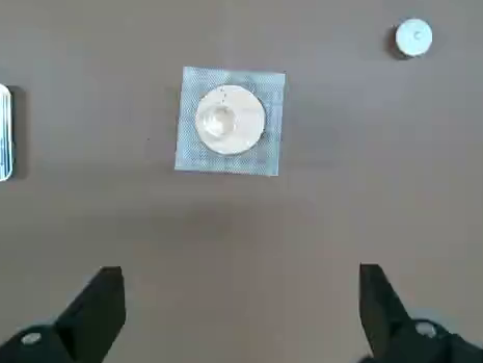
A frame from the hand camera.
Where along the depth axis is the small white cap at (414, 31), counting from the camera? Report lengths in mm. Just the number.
571

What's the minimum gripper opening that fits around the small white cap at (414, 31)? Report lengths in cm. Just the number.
5.1

